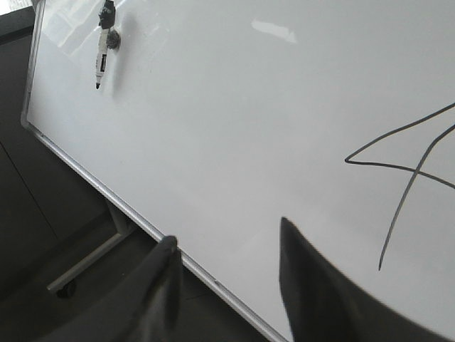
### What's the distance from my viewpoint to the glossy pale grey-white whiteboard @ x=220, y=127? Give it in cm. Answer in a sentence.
From the viewpoint of this photo, the glossy pale grey-white whiteboard is 46.1 cm away.

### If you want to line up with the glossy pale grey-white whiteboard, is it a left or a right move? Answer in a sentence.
To reach the glossy pale grey-white whiteboard, the hand has to go left.

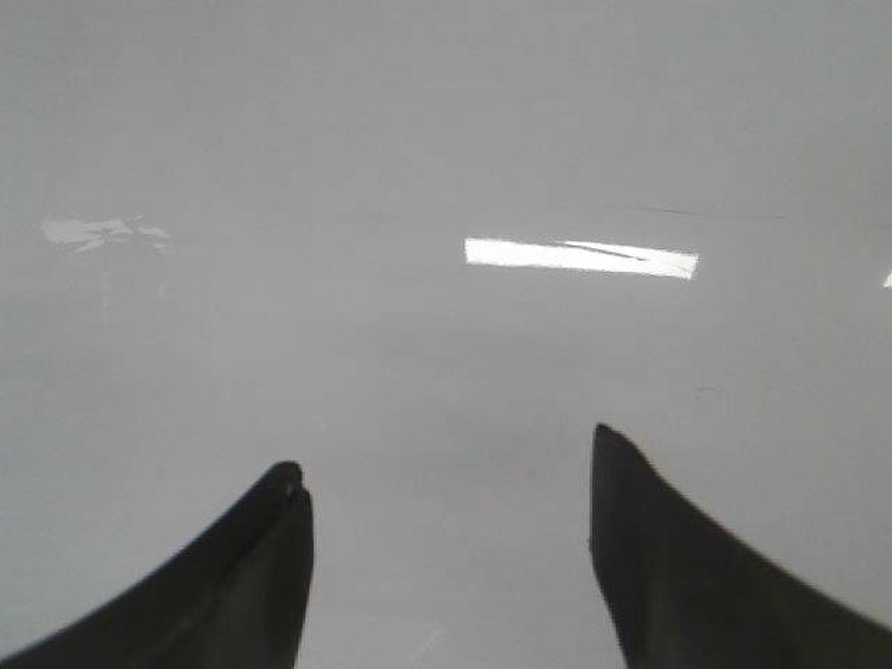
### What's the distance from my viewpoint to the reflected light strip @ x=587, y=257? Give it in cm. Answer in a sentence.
From the viewpoint of this photo, the reflected light strip @ x=587, y=257 is 39.0 cm away.

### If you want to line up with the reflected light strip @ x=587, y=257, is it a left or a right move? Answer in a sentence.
To reach the reflected light strip @ x=587, y=257, the hand has to go right.

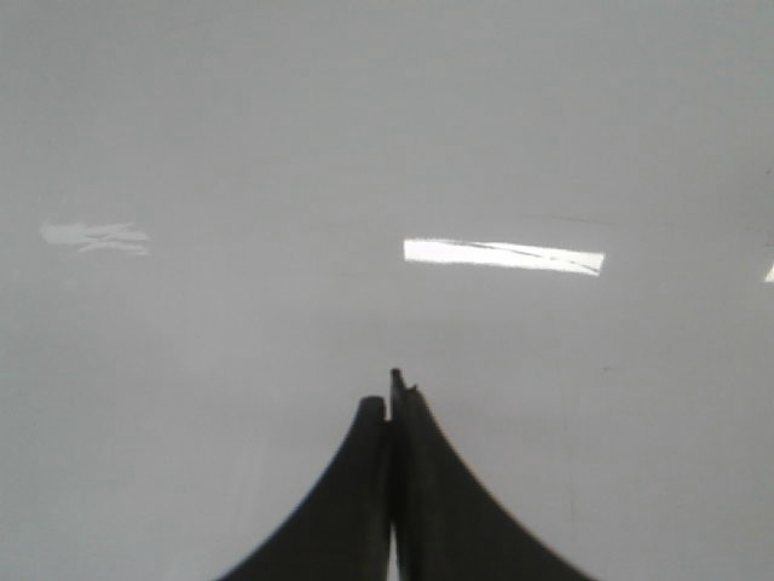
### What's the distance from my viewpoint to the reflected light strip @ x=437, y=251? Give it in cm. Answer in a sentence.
From the viewpoint of this photo, the reflected light strip @ x=437, y=251 is 40.8 cm away.

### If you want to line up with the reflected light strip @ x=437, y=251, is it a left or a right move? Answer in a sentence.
To reach the reflected light strip @ x=437, y=251, the hand has to go right.

